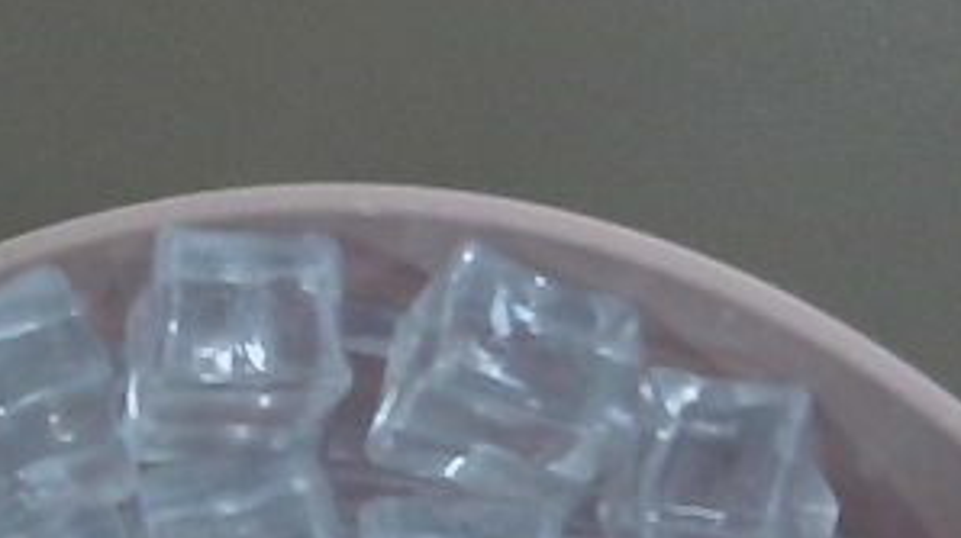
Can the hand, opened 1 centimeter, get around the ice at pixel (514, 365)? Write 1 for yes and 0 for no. 0
